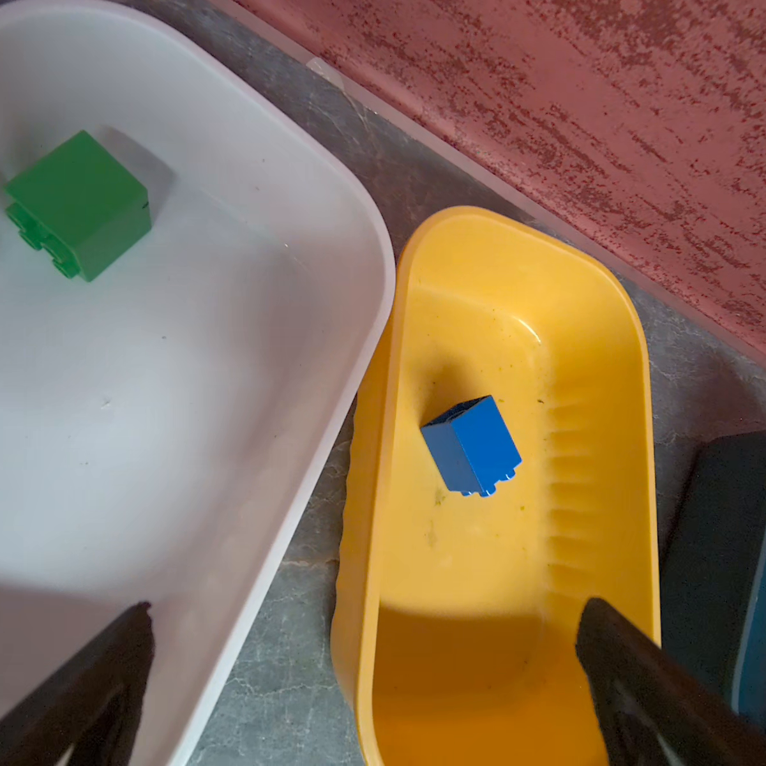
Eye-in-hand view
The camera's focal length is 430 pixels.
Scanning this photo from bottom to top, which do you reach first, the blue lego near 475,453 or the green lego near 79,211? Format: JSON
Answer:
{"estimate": "the blue lego"}
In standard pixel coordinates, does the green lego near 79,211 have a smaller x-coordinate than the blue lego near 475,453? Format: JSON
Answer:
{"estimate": "yes"}
